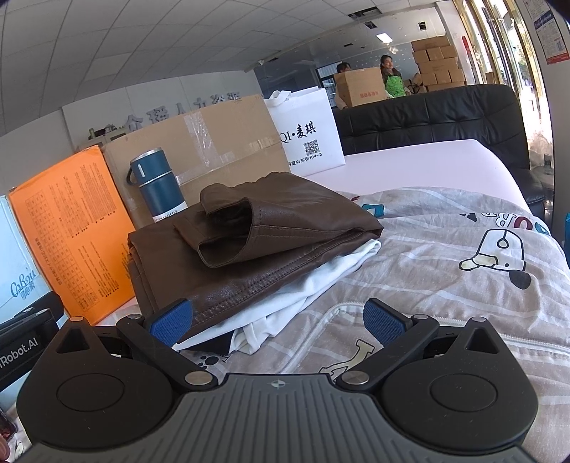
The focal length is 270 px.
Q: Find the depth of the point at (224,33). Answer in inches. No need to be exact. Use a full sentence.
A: The point at (224,33) is at a depth of 115 inches.
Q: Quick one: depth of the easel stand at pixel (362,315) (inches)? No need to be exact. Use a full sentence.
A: This photo doesn't show any easel stand.
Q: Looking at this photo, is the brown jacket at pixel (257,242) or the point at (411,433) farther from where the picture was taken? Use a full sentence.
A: Comparing the brown jacket at pixel (257,242) with the point at (411,433), the object at greater depth is the brown jacket at pixel (257,242).
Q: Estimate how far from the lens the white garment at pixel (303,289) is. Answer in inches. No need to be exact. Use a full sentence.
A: The distance between the lens and the white garment at pixel (303,289) is 10 inches.
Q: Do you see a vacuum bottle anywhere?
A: yep
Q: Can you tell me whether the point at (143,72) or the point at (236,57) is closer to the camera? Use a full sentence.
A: Between the point at (143,72) and the point at (236,57), the lens is nearest to the point at (143,72).
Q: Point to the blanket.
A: (445,271)
